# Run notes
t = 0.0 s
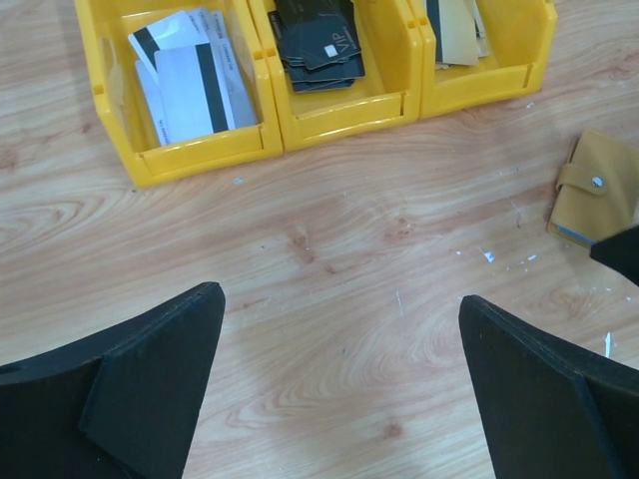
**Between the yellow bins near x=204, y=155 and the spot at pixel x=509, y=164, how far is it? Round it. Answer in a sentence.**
Measured point to point, the spot at pixel x=509, y=164 and the yellow bins near x=204, y=155 are 28 cm apart.

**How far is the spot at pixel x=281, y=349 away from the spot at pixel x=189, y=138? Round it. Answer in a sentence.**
The actual distance between the spot at pixel x=281, y=349 and the spot at pixel x=189, y=138 is close to 19 cm.

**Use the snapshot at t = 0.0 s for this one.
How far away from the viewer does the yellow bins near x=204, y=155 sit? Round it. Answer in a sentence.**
Relative to the camera, the yellow bins near x=204, y=155 sit at a depth of 34 cm.

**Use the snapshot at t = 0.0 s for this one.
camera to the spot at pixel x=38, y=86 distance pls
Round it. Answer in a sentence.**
The z-distance from the camera to the spot at pixel x=38, y=86 is 37 cm.

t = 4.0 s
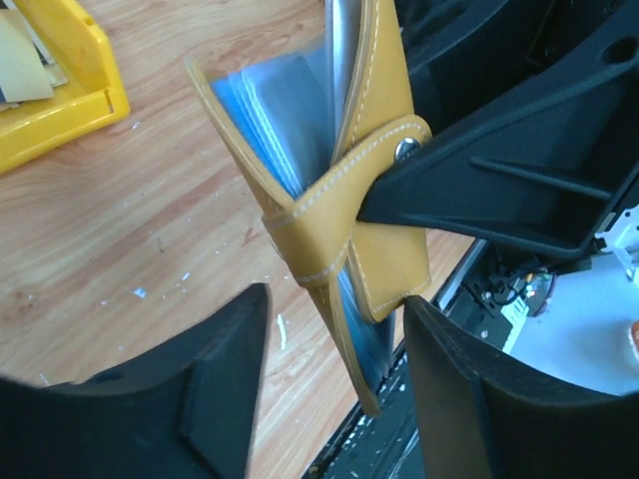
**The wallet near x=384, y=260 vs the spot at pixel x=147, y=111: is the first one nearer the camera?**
yes

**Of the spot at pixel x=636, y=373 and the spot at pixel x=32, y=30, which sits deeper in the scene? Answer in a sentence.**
Of the pair the spot at pixel x=636, y=373 and the spot at pixel x=32, y=30, the one farther out is the spot at pixel x=636, y=373.

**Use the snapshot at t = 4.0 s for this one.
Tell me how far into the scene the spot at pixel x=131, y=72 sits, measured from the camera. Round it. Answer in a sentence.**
The spot at pixel x=131, y=72 lies at roughly 42 cm from the camera.

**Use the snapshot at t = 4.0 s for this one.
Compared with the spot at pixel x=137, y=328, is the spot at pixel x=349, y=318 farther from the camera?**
no

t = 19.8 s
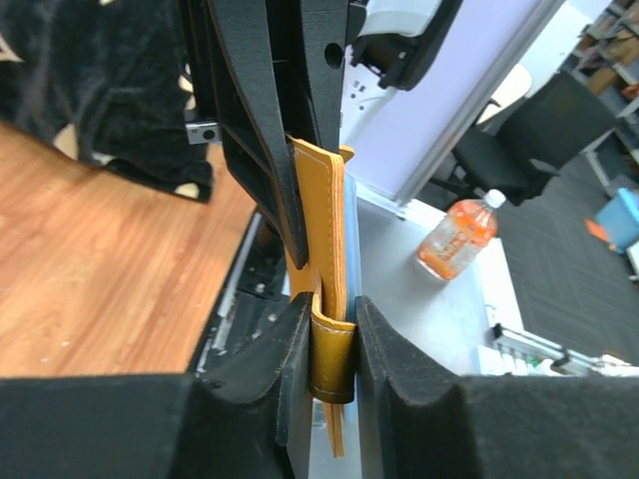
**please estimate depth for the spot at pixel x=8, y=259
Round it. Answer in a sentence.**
In camera coordinates, the spot at pixel x=8, y=259 has a depth of 54 cm.

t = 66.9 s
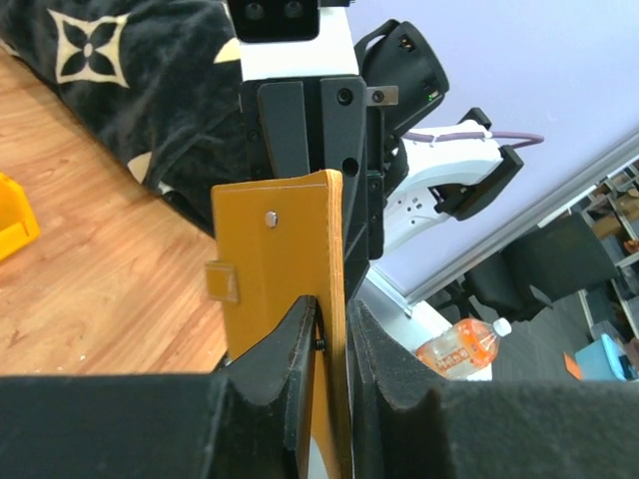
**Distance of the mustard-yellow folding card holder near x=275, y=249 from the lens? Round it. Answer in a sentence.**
In this image, the depth of the mustard-yellow folding card holder near x=275, y=249 is roughly 16 cm.

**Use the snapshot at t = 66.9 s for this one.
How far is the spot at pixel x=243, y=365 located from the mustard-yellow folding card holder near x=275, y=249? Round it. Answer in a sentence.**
The segment joining the spot at pixel x=243, y=365 and the mustard-yellow folding card holder near x=275, y=249 has a length of 8 cm.

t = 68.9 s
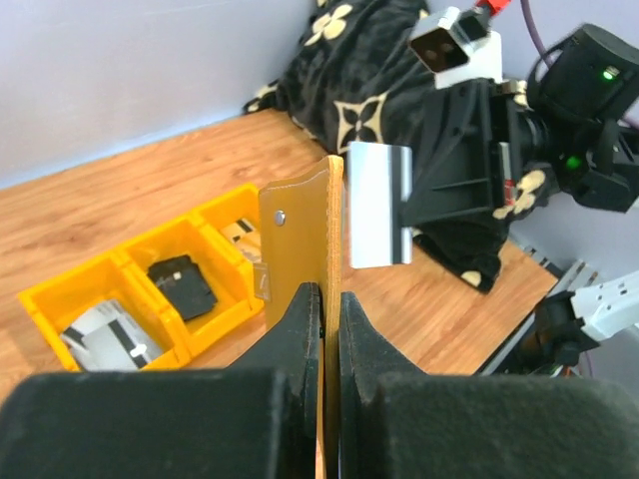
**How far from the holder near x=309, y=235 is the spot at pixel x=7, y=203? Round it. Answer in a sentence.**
A straight line from the spot at pixel x=7, y=203 to the holder near x=309, y=235 would be 75 cm long.

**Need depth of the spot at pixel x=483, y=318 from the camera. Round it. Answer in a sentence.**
The spot at pixel x=483, y=318 appears at a camera distance of 73 cm.

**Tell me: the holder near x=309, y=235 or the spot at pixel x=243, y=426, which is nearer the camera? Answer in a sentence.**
Out of the holder near x=309, y=235 and the spot at pixel x=243, y=426, closest to the camera is the spot at pixel x=243, y=426.

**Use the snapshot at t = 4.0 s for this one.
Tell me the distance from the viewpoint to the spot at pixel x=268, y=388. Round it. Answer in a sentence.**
The distance between the lens and the spot at pixel x=268, y=388 is 41 cm.

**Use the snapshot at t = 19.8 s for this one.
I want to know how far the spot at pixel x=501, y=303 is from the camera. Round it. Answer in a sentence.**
Judging by eye, the spot at pixel x=501, y=303 is 90 cm from the camera.

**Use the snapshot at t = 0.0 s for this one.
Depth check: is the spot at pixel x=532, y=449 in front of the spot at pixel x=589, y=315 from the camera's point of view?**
yes

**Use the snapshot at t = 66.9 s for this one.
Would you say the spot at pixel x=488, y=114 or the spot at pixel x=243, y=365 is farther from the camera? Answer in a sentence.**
From the camera's viewpoint, the farther of the spot at pixel x=488, y=114 and the spot at pixel x=243, y=365 is the spot at pixel x=488, y=114.

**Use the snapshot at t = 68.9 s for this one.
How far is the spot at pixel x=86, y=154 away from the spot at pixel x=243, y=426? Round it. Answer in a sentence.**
The spot at pixel x=243, y=426 lies at a distance from the spot at pixel x=86, y=154 of about 88 cm.

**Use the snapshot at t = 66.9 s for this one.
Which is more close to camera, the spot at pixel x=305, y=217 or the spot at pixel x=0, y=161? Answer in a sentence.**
When the spot at pixel x=305, y=217 and the spot at pixel x=0, y=161 are compared by distance to the camera, the closer is the spot at pixel x=305, y=217.

